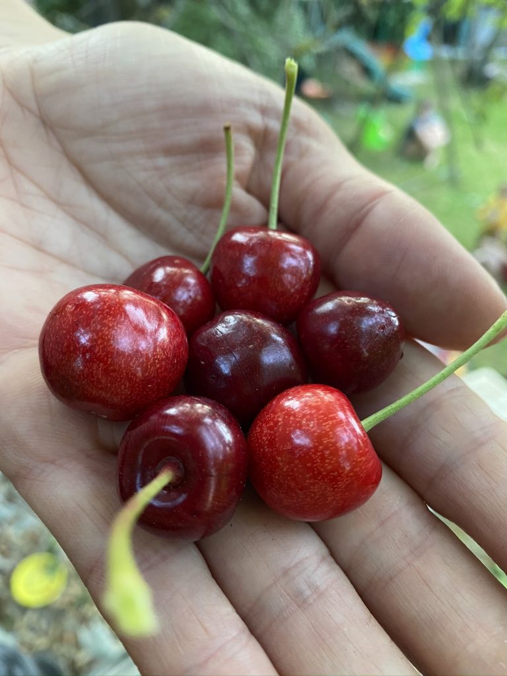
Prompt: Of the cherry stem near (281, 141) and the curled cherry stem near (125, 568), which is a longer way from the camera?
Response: the cherry stem

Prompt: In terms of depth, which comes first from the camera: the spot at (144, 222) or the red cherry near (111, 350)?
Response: the red cherry near (111, 350)

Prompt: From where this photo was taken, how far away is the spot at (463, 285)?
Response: approx. 15.5 cm

